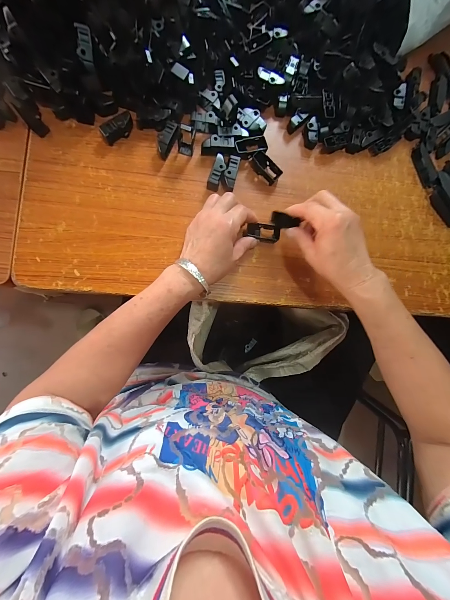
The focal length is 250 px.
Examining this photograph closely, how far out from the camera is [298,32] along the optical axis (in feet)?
1.24

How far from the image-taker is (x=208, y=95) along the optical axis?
375mm

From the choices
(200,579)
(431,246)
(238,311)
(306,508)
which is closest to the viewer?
(200,579)

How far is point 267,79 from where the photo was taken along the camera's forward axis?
0.38m

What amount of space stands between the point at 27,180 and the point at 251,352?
0.57 meters

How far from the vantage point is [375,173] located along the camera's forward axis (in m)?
0.42

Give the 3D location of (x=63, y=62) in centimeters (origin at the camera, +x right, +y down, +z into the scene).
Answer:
(-21.1, -31.0, 32.8)

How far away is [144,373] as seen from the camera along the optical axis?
0.43 m

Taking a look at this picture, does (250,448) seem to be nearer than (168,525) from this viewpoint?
No

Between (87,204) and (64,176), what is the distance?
1.87 inches

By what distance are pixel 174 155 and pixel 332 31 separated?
0.962ft

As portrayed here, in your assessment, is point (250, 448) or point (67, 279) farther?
point (67, 279)

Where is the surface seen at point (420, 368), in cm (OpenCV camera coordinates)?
(22.3, 7.8, 28.6)

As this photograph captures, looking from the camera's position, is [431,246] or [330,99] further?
[431,246]

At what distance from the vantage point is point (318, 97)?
38.7cm

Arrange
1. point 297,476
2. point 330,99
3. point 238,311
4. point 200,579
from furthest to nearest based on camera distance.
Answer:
point 238,311 > point 330,99 > point 297,476 > point 200,579

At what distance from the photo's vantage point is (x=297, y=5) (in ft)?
1.26

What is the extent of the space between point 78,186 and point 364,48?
0.47 m

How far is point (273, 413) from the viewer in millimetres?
329

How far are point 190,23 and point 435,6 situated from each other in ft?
1.18

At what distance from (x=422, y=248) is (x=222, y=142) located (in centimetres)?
37.2

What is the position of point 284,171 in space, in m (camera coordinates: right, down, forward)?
(0.096, -0.207, 0.405)

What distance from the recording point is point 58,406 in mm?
256
